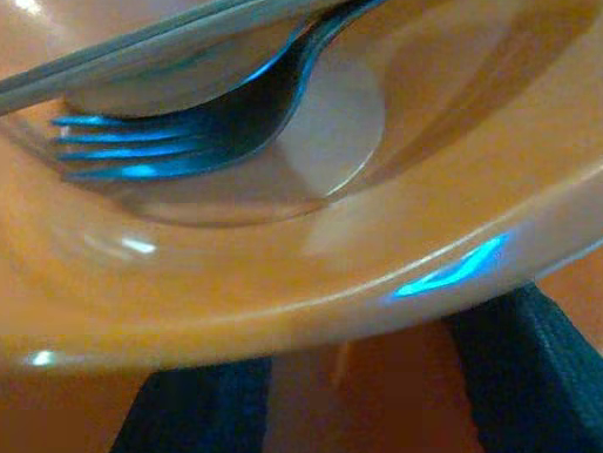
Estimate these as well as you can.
range to the spot at <202, 88> (m) ... 0.11
3D distance between the spot at <153, 175> and the spot at <441, 373> (m) ... 0.08
the spot at <554, 376> distance from the spot at <202, 88> (m) ... 0.09
straight-line distance the spot at <500, 326> to the spot at <347, 81> (m) ... 0.07
the spot at <347, 81> farther than the spot at <554, 376> by (m) ... 0.06
farther one between the spot at <153, 175> and the spot at <441, 373> ... spot at <153, 175>
distance camera to the spot at <500, 326> (m) ... 0.07
the spot at <549, 317> camera distance (m) ... 0.07
